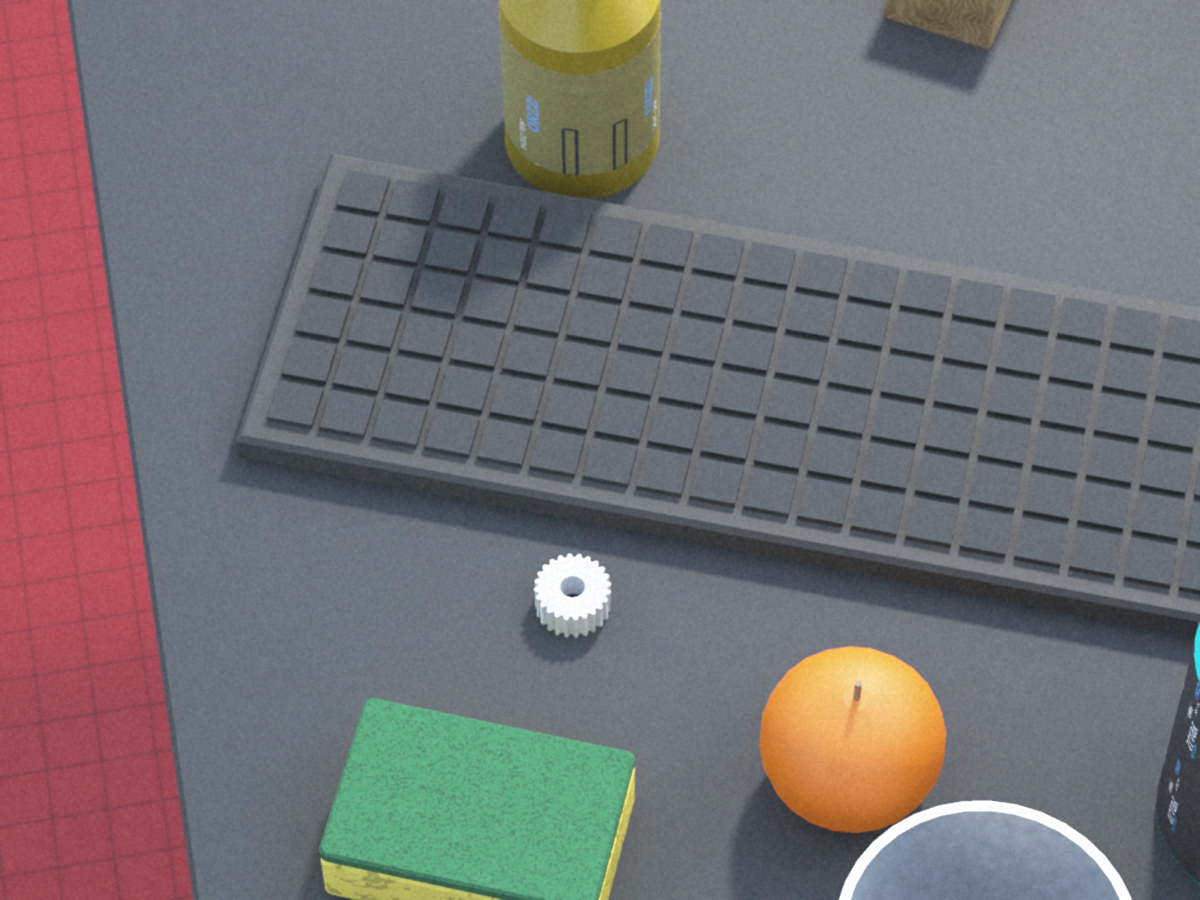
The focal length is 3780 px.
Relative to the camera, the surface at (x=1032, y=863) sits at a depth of 116 centimetres.
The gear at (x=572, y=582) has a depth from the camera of 130 centimetres.
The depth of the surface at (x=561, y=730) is 128 centimetres.
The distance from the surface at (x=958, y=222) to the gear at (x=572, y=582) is 21 centimetres.
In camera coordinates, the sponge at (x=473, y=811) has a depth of 123 centimetres.
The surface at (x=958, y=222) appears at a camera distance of 139 centimetres.
